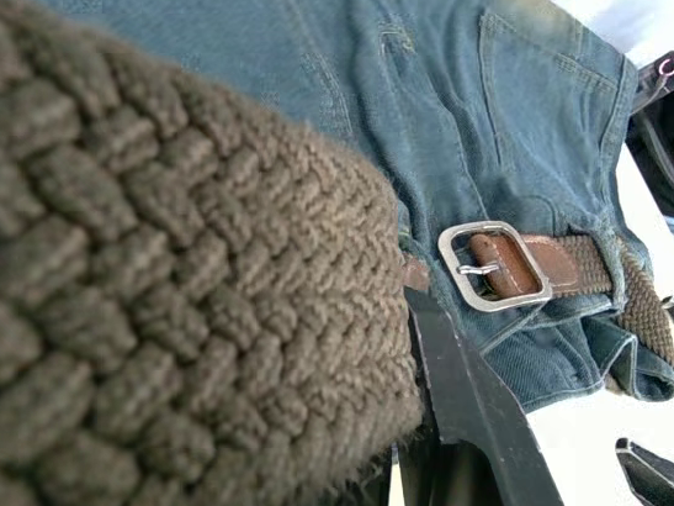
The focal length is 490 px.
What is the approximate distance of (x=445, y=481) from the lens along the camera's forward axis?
0.060 meters

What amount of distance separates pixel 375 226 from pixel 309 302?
17 mm

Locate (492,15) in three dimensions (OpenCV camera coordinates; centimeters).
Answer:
(11.5, -17.6, 36.4)

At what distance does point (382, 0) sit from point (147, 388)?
27.0 cm

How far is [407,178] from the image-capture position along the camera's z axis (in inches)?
8.45

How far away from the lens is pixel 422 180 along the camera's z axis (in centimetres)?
22.3

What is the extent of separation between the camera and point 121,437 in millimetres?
43

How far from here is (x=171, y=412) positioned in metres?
0.046

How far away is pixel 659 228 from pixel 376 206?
21.49 inches

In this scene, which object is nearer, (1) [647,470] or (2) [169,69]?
(2) [169,69]

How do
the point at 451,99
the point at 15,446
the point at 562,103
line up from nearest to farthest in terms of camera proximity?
the point at 15,446 < the point at 451,99 < the point at 562,103

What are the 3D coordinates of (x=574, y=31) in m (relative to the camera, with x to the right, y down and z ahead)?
(0.201, -0.187, 0.414)

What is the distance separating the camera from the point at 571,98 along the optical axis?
0.416 meters

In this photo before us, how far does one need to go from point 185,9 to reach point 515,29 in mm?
298

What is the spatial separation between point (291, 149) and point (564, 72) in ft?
1.424

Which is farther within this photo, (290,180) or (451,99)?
(451,99)

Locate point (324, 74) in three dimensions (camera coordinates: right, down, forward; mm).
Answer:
(-5, -75, 208)

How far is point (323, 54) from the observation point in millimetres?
212

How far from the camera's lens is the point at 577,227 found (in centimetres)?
26.5

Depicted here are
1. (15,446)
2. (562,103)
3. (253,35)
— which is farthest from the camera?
(562,103)

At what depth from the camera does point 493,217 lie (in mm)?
250

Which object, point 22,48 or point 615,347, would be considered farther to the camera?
point 615,347

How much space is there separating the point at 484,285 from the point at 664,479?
0.307ft
